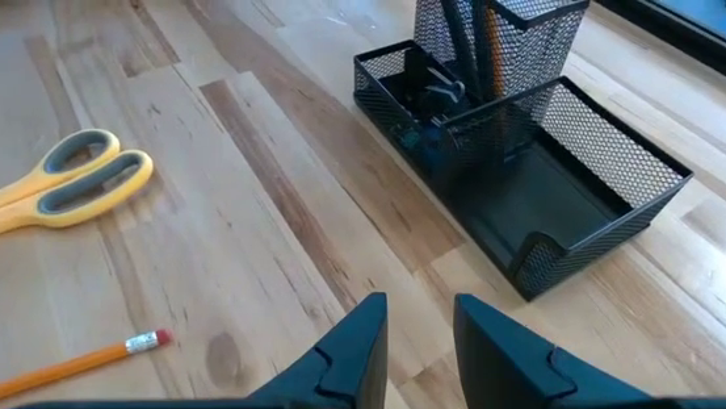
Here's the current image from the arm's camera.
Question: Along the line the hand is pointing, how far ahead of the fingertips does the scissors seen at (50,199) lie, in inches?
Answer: 5.9 inches

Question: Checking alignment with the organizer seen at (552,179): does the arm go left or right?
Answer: Right

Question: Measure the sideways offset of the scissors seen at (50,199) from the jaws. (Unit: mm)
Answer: 214 millimeters to the left

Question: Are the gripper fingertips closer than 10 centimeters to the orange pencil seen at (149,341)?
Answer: No

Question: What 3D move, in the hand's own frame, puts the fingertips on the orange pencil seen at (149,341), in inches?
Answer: 5.1 inches to the left; 2.7 inches down; 3.4 inches forward

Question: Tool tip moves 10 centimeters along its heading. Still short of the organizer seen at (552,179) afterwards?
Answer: Yes

